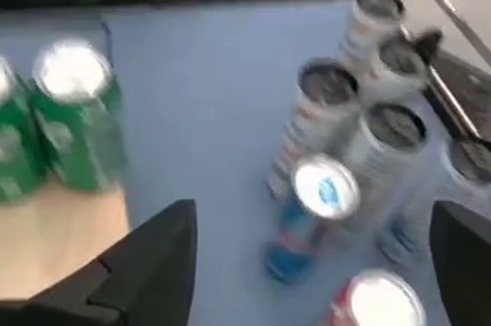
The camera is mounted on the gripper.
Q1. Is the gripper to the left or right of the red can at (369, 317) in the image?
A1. left

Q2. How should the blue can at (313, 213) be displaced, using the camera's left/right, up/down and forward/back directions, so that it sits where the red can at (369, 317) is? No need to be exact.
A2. right 4cm, down 7cm, back 4cm

